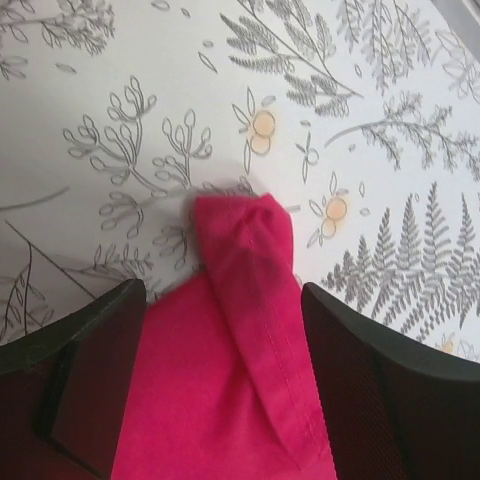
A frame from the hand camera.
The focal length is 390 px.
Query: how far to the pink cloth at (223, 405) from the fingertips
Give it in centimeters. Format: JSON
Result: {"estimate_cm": 6.7}
